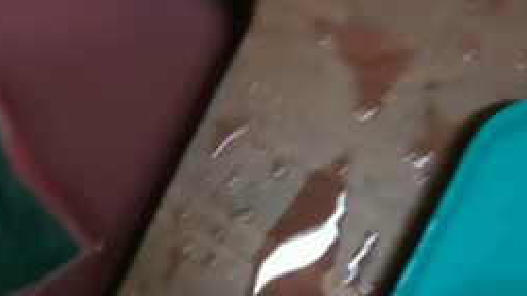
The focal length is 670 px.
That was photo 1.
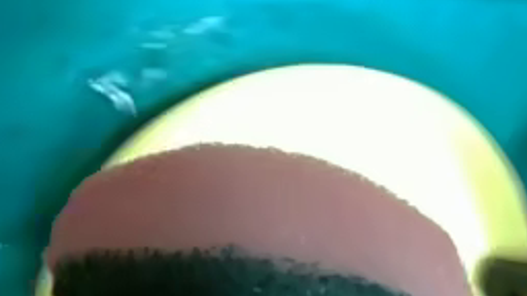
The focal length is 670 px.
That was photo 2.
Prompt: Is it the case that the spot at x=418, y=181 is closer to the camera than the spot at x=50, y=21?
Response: No

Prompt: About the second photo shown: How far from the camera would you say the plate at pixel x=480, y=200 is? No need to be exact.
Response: 26 cm

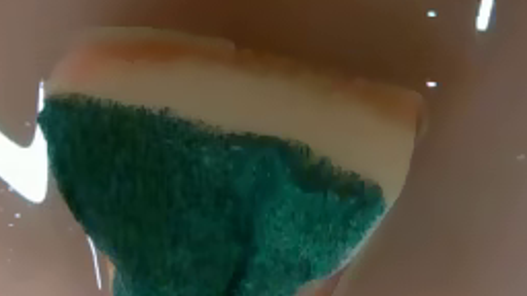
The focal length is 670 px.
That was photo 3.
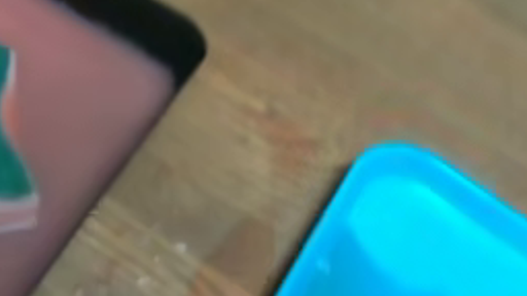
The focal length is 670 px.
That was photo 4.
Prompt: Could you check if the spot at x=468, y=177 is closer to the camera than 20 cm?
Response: No

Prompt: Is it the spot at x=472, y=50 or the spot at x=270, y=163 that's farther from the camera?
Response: The spot at x=472, y=50

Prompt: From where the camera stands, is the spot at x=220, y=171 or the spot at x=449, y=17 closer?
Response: The spot at x=220, y=171

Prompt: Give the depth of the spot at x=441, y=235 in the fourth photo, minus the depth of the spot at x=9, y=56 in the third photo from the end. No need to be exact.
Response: 19 cm

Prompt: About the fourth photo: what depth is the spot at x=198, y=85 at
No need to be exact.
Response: 40 cm

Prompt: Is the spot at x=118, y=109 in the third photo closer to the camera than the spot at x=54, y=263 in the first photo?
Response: Yes

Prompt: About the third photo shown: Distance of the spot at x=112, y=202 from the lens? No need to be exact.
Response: 9 cm

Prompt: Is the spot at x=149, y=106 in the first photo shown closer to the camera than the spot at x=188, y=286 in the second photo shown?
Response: No

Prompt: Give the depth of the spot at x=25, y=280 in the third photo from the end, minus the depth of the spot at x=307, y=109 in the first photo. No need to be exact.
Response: -12 cm

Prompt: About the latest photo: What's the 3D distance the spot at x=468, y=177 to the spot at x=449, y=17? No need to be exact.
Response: 19 cm

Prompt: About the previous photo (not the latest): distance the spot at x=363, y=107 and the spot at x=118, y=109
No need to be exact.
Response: 3 cm

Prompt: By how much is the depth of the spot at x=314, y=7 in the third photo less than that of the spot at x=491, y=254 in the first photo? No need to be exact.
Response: 24 cm

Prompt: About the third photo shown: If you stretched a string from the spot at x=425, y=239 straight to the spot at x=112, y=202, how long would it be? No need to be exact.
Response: 5 cm

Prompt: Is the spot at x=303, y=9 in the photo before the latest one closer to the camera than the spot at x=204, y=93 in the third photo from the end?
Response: Yes

